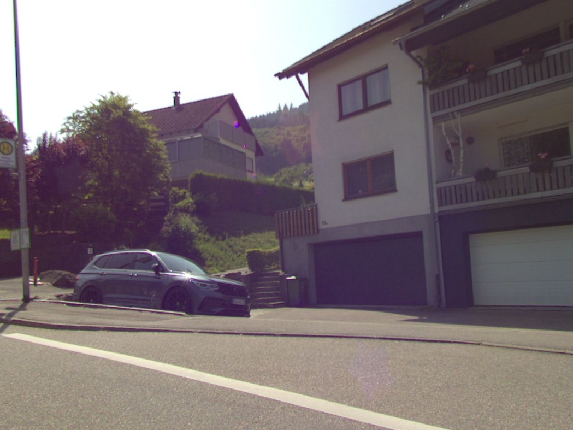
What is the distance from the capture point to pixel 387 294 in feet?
58.2

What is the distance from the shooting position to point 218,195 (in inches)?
1328

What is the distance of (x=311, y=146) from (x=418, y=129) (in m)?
4.62

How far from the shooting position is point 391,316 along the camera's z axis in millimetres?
14832

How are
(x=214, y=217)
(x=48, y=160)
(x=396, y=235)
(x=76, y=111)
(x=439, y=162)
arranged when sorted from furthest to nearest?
(x=214, y=217) > (x=76, y=111) > (x=48, y=160) > (x=396, y=235) > (x=439, y=162)

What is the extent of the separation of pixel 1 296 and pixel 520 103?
15.3m

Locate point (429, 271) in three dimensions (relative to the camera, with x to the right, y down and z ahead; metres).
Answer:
(4.21, 1.62, 16.20)

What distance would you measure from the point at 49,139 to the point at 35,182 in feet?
7.85

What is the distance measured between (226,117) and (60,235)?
22187 mm

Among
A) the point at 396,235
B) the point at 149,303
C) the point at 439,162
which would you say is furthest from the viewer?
the point at 396,235

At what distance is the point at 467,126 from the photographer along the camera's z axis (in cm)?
1668

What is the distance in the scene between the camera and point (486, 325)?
1174 centimetres

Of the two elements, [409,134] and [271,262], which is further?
[271,262]

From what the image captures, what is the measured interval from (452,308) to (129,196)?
63.8 feet

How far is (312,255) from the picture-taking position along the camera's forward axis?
2025 cm

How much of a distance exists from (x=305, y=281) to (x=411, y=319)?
253 inches

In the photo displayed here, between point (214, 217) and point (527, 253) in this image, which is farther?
point (214, 217)

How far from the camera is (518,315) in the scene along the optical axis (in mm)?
13274

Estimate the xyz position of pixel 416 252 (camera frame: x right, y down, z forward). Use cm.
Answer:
(401, 112, 1697)

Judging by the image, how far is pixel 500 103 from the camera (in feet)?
48.5

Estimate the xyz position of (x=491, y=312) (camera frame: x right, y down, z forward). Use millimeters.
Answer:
(5390, 2500, 14497)

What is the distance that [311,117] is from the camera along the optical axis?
20088mm

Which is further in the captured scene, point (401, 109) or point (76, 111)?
point (76, 111)
